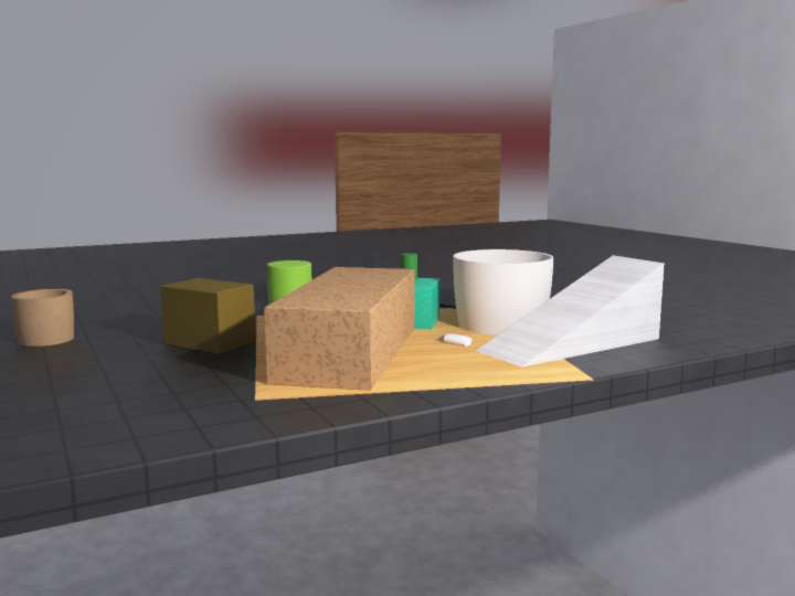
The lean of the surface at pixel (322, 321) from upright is 0°.
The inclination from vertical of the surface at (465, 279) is 3°.
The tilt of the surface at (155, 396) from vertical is 90°.
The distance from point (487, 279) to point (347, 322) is 214 mm.
